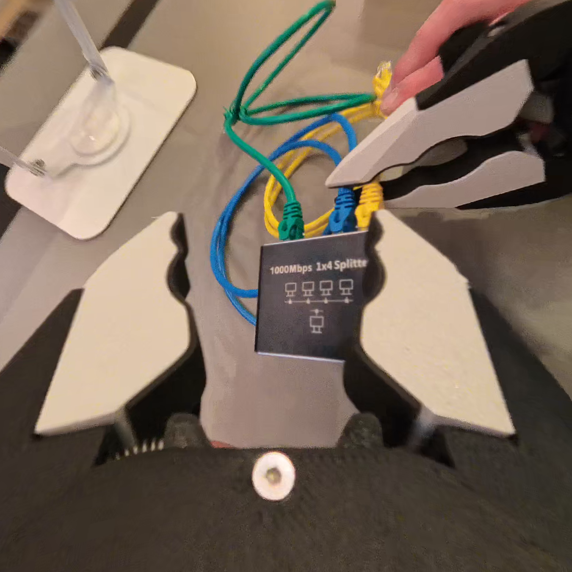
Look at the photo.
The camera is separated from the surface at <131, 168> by 0.353 m.
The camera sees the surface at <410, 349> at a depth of 0.075 m.
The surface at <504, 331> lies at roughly 0.080 m from the camera.
